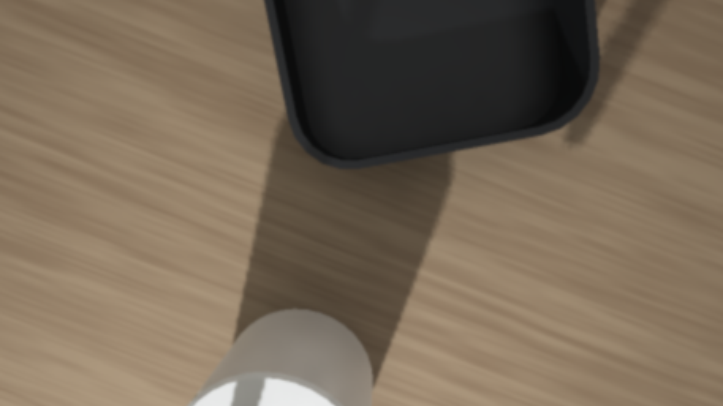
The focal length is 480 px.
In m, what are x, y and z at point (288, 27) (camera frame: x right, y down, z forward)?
(-0.026, -0.061, 0.170)

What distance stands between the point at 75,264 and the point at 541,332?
18.9 centimetres

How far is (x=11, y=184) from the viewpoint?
0.19 meters

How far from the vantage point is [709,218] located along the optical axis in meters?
0.18

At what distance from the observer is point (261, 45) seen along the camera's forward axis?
0.580ft

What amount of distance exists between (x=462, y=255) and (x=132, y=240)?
131 mm

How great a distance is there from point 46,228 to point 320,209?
11.1cm

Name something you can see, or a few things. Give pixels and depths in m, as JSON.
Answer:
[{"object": "tray", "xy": [429, 48], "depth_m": 0.172}]

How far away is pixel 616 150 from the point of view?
176 millimetres

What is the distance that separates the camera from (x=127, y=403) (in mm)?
196

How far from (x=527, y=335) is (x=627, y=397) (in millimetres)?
48

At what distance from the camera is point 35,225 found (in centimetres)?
18.8

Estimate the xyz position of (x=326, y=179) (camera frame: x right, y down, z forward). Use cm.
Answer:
(-1.3, -0.9, 18.1)

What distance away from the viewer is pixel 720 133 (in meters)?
0.17

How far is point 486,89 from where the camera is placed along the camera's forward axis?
0.566 ft
